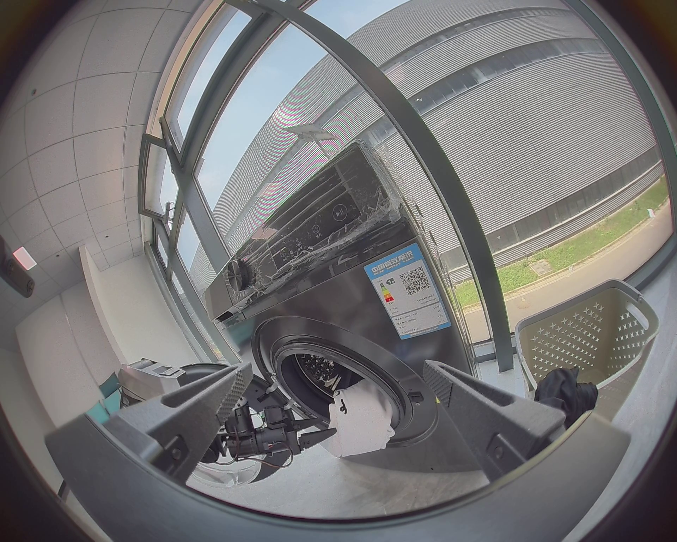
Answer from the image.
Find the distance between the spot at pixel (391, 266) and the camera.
around 197 millimetres

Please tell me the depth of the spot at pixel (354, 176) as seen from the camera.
around 178 millimetres

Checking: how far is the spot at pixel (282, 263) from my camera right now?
around 258 millimetres

